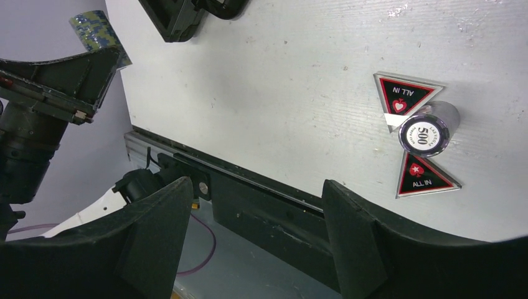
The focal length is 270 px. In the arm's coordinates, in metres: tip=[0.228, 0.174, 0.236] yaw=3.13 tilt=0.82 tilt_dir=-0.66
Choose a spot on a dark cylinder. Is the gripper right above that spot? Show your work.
Dark cylinder: pixel (428, 130)
Where the gripper would land: (386, 104)
Offset right in the image ≈ 0.054 m
Offset up in the image ≈ -0.001 m
Image right, in the arm's axes = (cos(yaw), sin(yaw)) = (cos(3.13), sin(3.13)) = (-1.000, 0.012)
Image up, in the arm's axes = (-sin(yaw), cos(yaw)) = (-0.012, -1.000)
Move = offset right * image right + offset up * image up = 0.054 * (-1.000, 0.012) + (-0.001) * (-0.012, -1.000) = (-0.054, 0.002) m
Goal = tip + move = (0.228, 0.174) + (-0.054, 0.002) = (0.174, 0.176) m
Length of the move = sqrt((-0.054)^2 + 0.002^2) = 0.054 m
Lined up (within 0.02 m)? 0.054 >= 0.02, so no
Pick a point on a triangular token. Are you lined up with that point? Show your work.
Triangular token: pixel (424, 180)
Where the gripper would land: (386, 104)
Offset right in the image ≈ 0.056 m
Offset up in the image ≈ -0.078 m
Image right, in the arm's axes = (cos(yaw), sin(yaw)) = (cos(3.13), sin(3.13)) = (-1.000, 0.012)
Image up, in the arm's axes = (-sin(yaw), cos(yaw)) = (-0.012, -1.000)
Move = offset right * image right + offset up * image up = 0.056 * (-1.000, 0.012) + (-0.078) * (-0.012, -1.000) = (-0.055, 0.079) m
Goal = tip + move = (0.228, 0.174) + (-0.055, 0.079) = (0.173, 0.253) m
Length of the move = sqrt((-0.055)^2 + 0.079^2) = 0.096 m
Lined up (within 0.02 m)? 0.096 >= 0.02, so no
